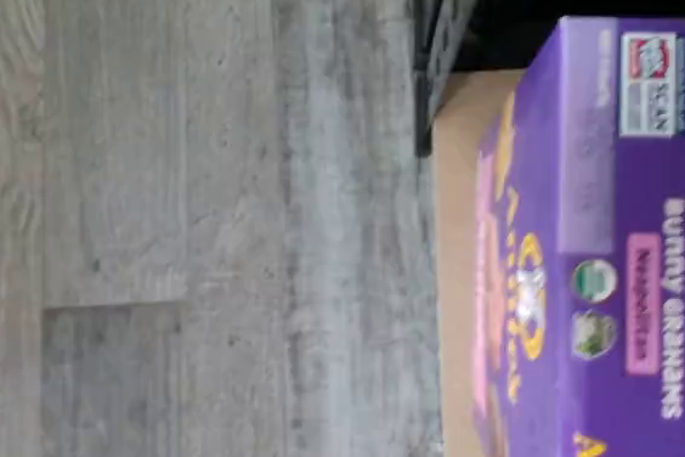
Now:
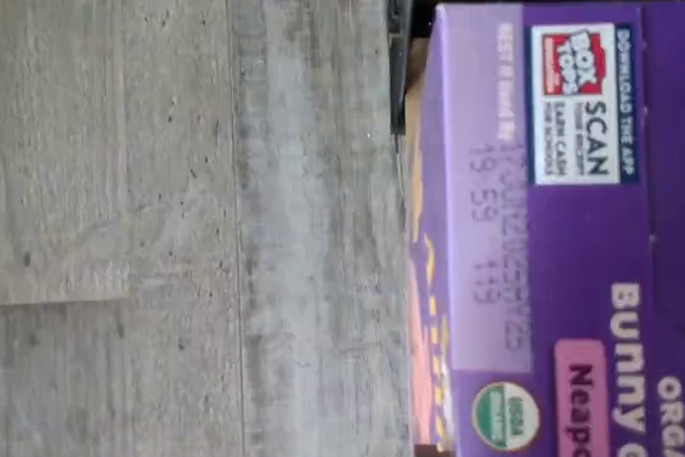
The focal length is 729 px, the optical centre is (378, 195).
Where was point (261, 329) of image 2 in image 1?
[301, 327]
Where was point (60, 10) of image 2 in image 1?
[130, 50]
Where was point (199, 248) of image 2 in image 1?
[248, 256]
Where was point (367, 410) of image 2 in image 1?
[395, 400]
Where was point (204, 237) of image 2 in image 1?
[252, 246]
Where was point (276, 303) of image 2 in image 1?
[314, 304]
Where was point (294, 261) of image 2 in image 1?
[330, 268]
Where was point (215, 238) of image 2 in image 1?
[261, 247]
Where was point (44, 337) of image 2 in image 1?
[110, 335]
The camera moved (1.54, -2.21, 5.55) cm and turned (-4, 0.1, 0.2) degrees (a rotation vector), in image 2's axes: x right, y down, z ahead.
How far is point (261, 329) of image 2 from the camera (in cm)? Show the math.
Same point in image 1: (301, 327)
Lens distortion: small
Without the rotation = (301, 327) rotated by (4, -0.1, -0.2) degrees = (301, 275)
Parallax in y = 275 - 329 = -54 px
Pixels from centre = 275 - 195 = 80 px
Depth = (focal length × move down - pixels from centre × move ahead) / parallax = (729 × (-2.21) - 80 × 5.55) / (-54) = (-1611.09 - 444) / (-54) = -2055.09 / (-54) = 38.1 cm
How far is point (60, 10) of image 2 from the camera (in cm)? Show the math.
Same point in image 1: (130, 50)
Lens distortion: small
Without the rotation = (130, 50) rotated by (4, -0.1, -0.2) degrees = (124, -3)
Parallax in x = 124 - 60 = 64 px
Pixels from centre = 124 - 378 = -254 px
Depth = (focal length × move right - pixels from centre × move ahead) / parallax = (729 × 1.54 - (-254) × 5.55) / 64 = (1122.66 - (-1409.7)) / 64 = 2532.36 / 64 = 39.6 cm
